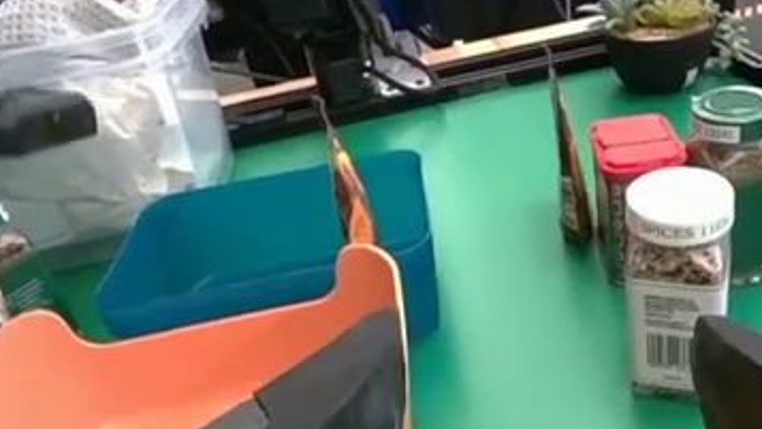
Would the jar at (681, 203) mostly fit inside a crop of the image's right half?
1: no
2: yes

2

For 'the gripper does not have the jar on its ___ side' to be accurate in the camera view, which word goes in the blank, right or left?
1: left
2: right

1

